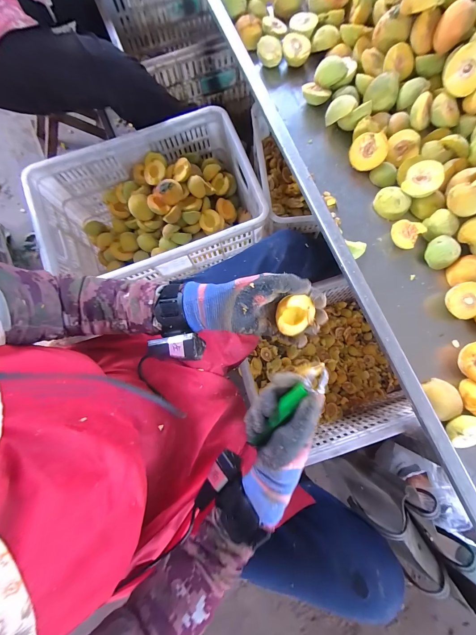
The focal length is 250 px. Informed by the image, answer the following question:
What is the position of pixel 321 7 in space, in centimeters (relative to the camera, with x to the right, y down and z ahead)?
(17.8, -65.0, 53.9)

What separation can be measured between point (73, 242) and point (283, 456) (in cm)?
78.7

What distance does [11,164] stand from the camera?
1049 millimetres

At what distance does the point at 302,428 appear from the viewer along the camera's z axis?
0.871 feet

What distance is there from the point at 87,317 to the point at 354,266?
0.384 metres

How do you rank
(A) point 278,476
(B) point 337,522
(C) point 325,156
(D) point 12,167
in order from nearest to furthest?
(A) point 278,476
(B) point 337,522
(C) point 325,156
(D) point 12,167

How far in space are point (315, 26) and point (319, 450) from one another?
87.3cm

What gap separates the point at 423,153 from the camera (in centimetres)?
44.2

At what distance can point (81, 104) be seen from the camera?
734 millimetres

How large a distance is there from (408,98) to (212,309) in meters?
0.549

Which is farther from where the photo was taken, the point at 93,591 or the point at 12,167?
the point at 12,167

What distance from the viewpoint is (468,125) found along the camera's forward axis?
1.418 feet

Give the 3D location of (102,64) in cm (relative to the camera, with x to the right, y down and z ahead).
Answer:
(-31.1, -58.8, 63.0)

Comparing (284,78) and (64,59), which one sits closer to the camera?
(284,78)

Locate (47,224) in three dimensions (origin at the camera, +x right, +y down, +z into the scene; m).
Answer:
(-0.477, -0.234, 0.684)

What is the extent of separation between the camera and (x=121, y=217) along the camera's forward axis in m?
0.793

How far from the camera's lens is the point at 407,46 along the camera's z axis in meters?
0.453

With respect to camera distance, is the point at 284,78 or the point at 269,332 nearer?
the point at 269,332

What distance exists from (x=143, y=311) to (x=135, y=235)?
536 mm

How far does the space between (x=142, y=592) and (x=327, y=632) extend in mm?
780

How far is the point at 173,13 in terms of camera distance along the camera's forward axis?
0.934 metres

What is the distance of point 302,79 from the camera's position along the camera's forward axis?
525 mm

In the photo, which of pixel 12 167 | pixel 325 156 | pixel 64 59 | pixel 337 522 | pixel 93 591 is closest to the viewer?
pixel 93 591
